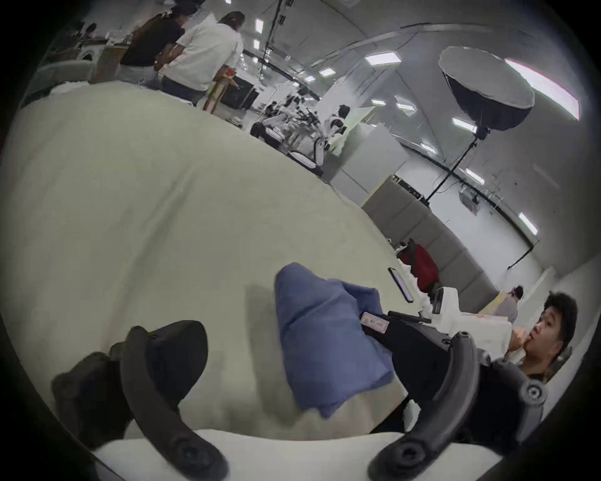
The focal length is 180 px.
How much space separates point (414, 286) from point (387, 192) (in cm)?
77.6

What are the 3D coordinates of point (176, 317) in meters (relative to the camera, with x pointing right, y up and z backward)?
(-0.100, -0.061, -0.112)

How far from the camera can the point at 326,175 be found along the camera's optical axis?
135.80 inches

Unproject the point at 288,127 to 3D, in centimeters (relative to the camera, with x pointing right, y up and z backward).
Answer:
(-30.8, 266.2, -364.7)

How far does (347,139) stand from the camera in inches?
130.70

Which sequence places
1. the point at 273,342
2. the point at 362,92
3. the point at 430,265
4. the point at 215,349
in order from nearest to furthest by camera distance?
the point at 215,349 → the point at 273,342 → the point at 430,265 → the point at 362,92

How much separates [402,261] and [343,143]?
130.97 inches

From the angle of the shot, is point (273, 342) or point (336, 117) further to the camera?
point (336, 117)

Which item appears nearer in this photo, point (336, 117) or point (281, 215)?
point (281, 215)

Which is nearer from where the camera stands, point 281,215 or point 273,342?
point 273,342

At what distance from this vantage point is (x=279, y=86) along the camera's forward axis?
16.227 ft

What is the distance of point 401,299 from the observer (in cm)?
50.9

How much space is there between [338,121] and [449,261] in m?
2.670

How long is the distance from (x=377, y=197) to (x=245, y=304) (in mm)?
1342

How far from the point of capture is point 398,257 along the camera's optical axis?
0.882m

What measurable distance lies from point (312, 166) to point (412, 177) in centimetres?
575.7

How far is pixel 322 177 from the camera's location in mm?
3537

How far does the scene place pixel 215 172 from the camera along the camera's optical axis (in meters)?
0.313

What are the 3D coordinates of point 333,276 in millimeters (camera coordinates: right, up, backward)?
(59, -66, -323)

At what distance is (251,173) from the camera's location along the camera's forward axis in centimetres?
43.0

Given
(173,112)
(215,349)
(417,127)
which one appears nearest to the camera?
(215,349)

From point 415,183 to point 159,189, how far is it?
7.881m

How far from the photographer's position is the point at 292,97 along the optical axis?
2.699 meters
